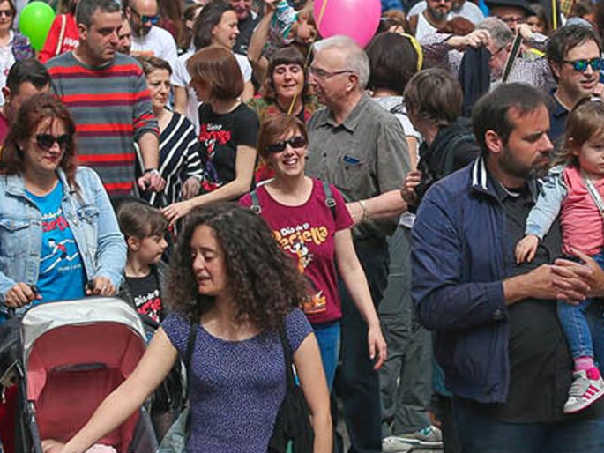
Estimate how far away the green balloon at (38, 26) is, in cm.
1350.0
